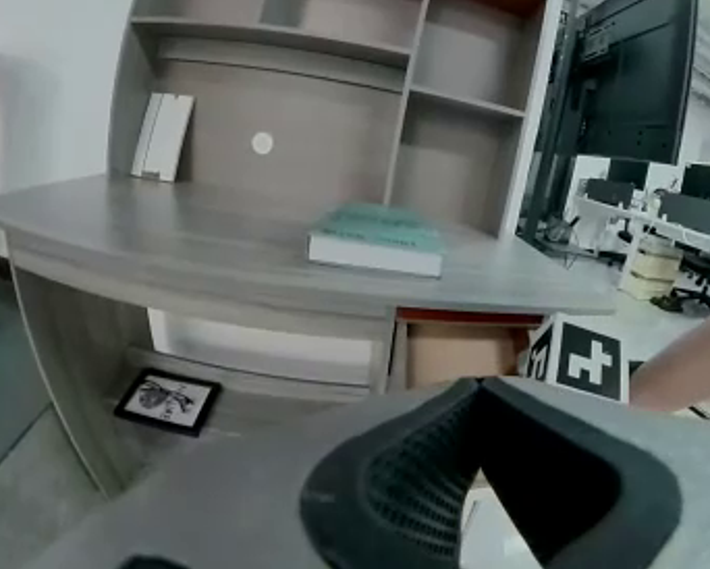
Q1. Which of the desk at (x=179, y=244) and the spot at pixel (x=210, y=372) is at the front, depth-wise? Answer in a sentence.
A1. Between the spot at pixel (x=210, y=372) and the desk at (x=179, y=244), the nearer to the camera turns out to be the desk at (x=179, y=244).

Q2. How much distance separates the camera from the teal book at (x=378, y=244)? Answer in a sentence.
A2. The teal book at (x=378, y=244) appears at a camera distance of 38.5 cm.

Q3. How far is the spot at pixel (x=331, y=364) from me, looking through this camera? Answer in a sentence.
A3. The distance from the camera to the spot at pixel (x=331, y=364) is 79.0 cm.

